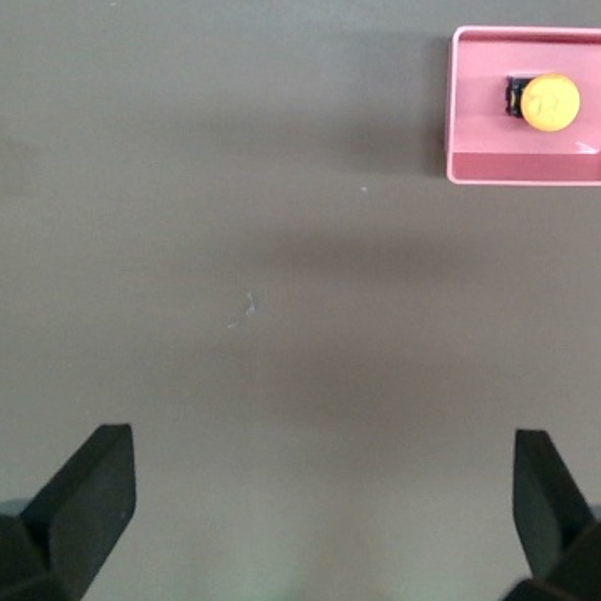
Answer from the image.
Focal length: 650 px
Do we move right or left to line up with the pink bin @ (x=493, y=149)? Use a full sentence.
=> Horizontally, the pink bin @ (x=493, y=149) is offset from the gripper to the right.
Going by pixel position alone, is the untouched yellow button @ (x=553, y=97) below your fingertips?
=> No.
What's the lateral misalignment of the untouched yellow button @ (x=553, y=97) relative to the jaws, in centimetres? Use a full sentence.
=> Compared with the fingertips, the untouched yellow button @ (x=553, y=97) sits off to the side by 13.5 centimetres to the right.
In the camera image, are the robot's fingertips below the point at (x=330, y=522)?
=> No.
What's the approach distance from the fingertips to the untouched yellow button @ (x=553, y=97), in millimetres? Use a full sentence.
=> The approach depth from the fingertips to the untouched yellow button @ (x=553, y=97) is about 284 millimetres.
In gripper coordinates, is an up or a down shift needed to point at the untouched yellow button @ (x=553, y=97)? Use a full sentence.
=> For pointing at the untouched yellow button @ (x=553, y=97), the required vertical shift in the tool frame is up.
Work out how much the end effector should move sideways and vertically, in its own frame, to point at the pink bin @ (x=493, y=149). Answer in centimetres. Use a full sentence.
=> The sideways and vertical offset from the gripper's axis to the pink bin @ (x=493, y=149) is 11.2 centimetres to the right and 6.6 centimetres up.
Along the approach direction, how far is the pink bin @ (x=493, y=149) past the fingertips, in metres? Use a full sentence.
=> The pink bin @ (x=493, y=149) lies ahead of the gripper tips, along the gripper axis, by 0.373 metres.
